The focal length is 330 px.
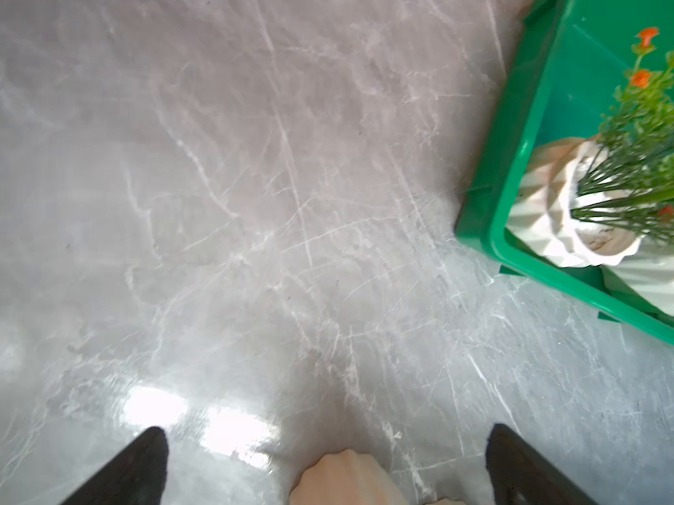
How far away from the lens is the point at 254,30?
239 mm

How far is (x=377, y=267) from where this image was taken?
0.888 ft

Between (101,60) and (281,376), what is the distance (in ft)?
0.779

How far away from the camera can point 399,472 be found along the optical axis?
0.283 meters

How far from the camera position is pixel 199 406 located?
9.28 inches

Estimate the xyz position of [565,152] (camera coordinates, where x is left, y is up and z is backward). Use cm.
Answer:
(-15.5, 6.3, -22.8)

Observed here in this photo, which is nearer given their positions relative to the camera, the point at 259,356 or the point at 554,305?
the point at 259,356

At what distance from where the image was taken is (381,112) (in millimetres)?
268

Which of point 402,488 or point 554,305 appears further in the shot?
point 554,305

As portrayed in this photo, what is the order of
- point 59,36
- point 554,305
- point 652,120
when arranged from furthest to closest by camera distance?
point 554,305, point 59,36, point 652,120

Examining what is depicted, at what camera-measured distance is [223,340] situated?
239 millimetres

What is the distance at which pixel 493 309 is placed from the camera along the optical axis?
0.304 metres

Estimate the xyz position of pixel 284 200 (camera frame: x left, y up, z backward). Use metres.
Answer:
(0.040, 0.036, -0.248)

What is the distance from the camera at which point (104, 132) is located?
0.215m

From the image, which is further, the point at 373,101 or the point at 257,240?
the point at 373,101

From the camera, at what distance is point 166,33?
22.3 cm

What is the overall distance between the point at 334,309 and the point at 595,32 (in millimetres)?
341

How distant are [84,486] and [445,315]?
267 millimetres

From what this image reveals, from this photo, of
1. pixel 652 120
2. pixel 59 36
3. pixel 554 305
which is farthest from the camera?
pixel 554 305

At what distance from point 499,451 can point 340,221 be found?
0.620 ft

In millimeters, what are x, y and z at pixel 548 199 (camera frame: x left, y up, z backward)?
(-142, 33, -226)

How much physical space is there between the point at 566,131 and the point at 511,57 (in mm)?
84

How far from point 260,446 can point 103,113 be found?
0.246m
